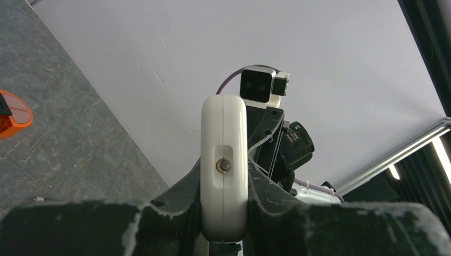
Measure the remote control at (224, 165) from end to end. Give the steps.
Physical size ≈ 5.6 cm
Opposite edges: (224, 95), (224, 241)
Apparent size = 241 − 95 = 146 px
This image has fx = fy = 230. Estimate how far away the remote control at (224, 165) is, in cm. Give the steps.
Distance = focal length × physical size / apparent size = 230 × 5.6 / 146 = 8.8 cm
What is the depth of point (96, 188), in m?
0.43
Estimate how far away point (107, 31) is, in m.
0.67
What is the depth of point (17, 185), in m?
0.30
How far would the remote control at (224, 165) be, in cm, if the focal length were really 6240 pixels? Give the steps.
Distance = focal length × physical size / apparent size = 6240 × 5.6 / 146 = 239.3 cm
